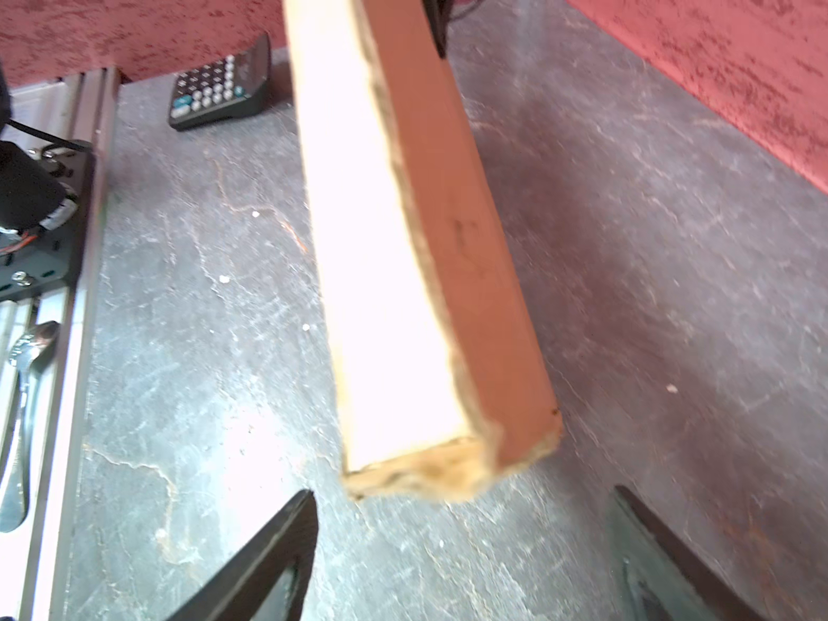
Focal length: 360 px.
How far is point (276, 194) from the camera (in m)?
0.395
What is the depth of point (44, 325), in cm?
31.7
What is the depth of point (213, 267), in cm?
34.7
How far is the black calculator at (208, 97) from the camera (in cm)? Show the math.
Actual size ≈ 14.0 cm
Edges: (168, 117), (269, 68)
Size in pixels = √((269 - 168)² + (117 - 68)²) = 112 px
Distance from the camera = focal length × actual size / size in pixels = 360 × 14.0 / 112 = 45.0 cm
